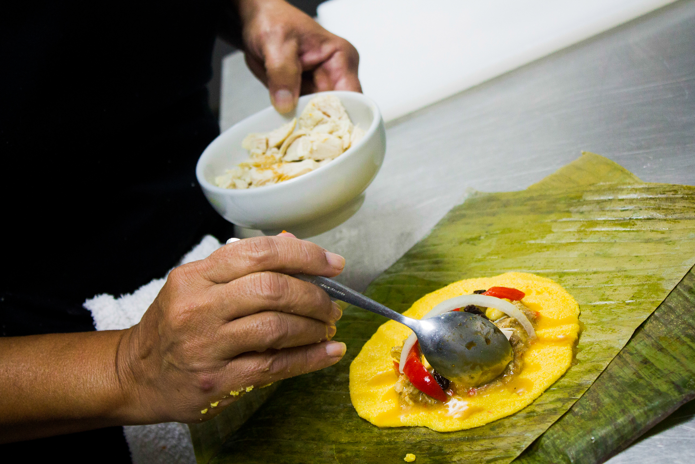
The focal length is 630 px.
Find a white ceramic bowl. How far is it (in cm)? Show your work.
Location: (302, 187)
Opposite edges: (205, 195), (384, 145)
Size in pixels = sqrt((384 - 205)^2 + (195 - 145)^2) = 186 px
True size: about 14.2 cm
Distance = focal length * true size / size in pixels = 630 * 14.2 / 186 = 48.1 cm
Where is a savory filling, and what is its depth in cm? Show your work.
Location: (442, 387)
Opposite edges: (399, 398), (535, 311)
Size in pixels = sqrt((535 - 399)^2 + (398 - 311)^2) = 161 px
True size: about 10.9 cm
Distance = focal length * true size / size in pixels = 630 * 10.9 / 161 = 42.7 cm
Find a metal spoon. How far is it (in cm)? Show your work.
Location: (441, 336)
Opposite edges: (297, 274), (505, 366)
Size in pixels = sqrt((505 - 297)^2 + (366 - 274)^2) = 227 px
True size: about 14.6 cm
Distance = focal length * true size / size in pixels = 630 * 14.6 / 227 = 40.5 cm
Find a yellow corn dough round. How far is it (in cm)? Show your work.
Location: (487, 401)
Opposite edges: (354, 401), (577, 322)
Size in pixels = sqrt((577 - 354)^2 + (401 - 322)^2) = 237 px
True size: about 16.2 cm
Distance = focal length * true size / size in pixels = 630 * 16.2 / 237 = 43.1 cm
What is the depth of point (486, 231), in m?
0.549
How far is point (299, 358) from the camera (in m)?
0.393
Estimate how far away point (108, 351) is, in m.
0.418
